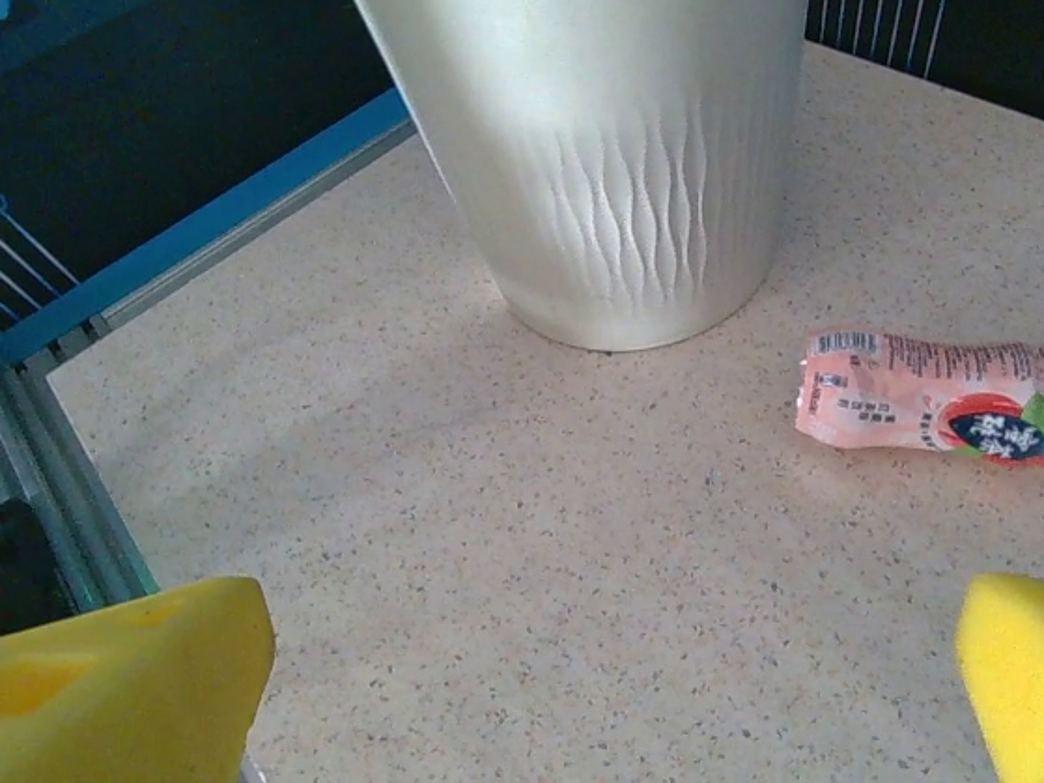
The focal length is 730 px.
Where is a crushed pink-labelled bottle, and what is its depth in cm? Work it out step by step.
Location: (1011, 404)
Opposite edges: (993, 460), (1002, 344)
Size in the image = sqrt((1002 - 993)^2 + (460 - 344)^2) = 116 px
True size: about 6.2 cm
Distance = focal length * true size / size in the image = 730 * 6.2 / 116 = 39.0 cm
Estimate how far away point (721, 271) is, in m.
0.457
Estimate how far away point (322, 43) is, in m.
0.713
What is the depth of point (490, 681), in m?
0.385
